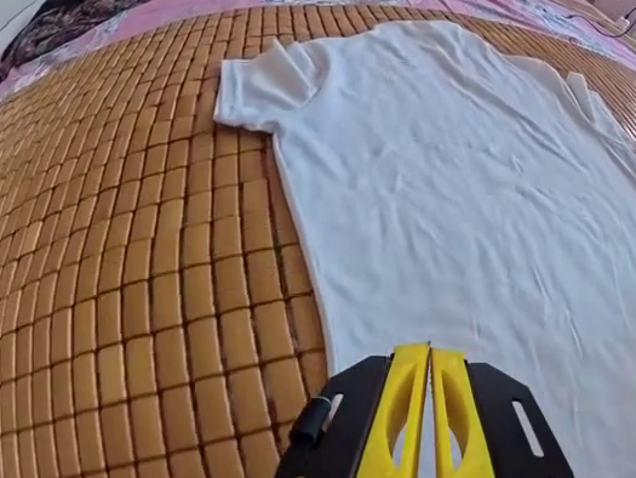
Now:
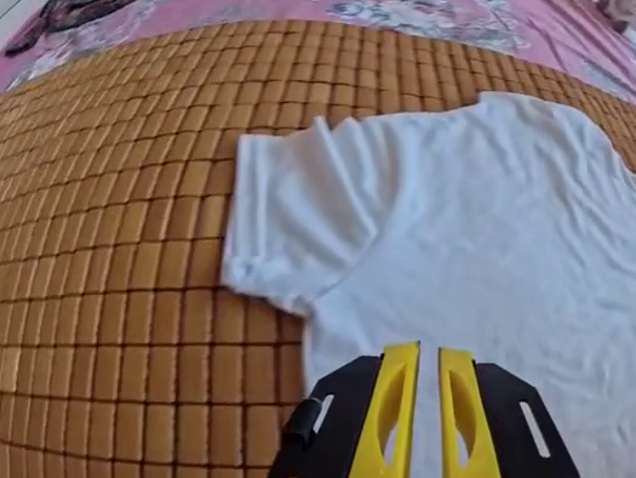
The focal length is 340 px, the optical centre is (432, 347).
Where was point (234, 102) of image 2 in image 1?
[208, 55]
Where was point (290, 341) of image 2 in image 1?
[271, 146]
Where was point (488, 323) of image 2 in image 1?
[412, 127]
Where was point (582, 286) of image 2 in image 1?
[482, 112]
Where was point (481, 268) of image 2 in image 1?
[400, 103]
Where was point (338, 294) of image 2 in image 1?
[301, 120]
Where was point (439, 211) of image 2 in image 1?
[363, 81]
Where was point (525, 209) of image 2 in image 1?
[426, 77]
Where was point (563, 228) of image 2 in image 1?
[459, 85]
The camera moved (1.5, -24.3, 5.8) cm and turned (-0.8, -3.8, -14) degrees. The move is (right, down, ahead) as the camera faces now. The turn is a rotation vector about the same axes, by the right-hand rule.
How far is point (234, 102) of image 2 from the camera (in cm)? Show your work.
In image 1: (208, 55)
Lens distortion: too large to triangulate
Depth by eye ≈ 28.3 cm
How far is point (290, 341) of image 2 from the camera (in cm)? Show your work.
In image 1: (271, 146)
Lens distortion: too large to triangulate
Depth by eye ≈ 24.6 cm
